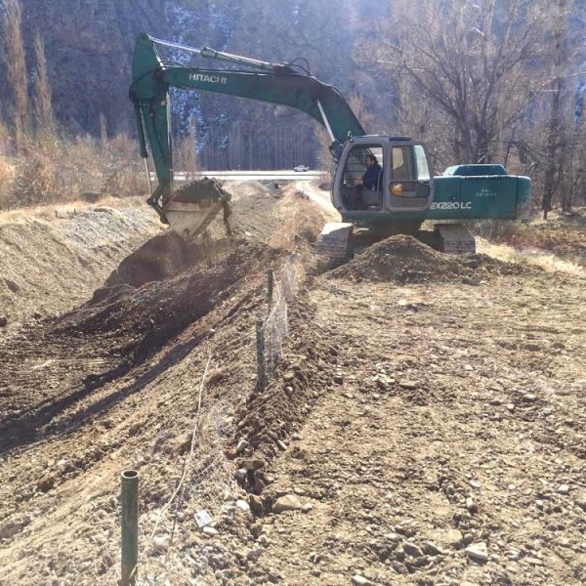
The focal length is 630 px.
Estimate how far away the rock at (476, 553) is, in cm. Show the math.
Edges: (464, 552), (488, 552)
Real size ≈ 11.1 cm
Size in the image = 488 - 464 = 24 px
Depth = focal length × real size / size in the image = 630 × 11.1 / 24 = 291.4 cm
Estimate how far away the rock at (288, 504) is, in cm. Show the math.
Edges: (272, 507), (302, 502)
Real size ≈ 15.8 cm
Size in the image = √((302 - 272)² + (507 - 502)²) = 30 px
Depth = focal length × real size / size in the image = 630 × 15.8 / 30 = 331.8 cm
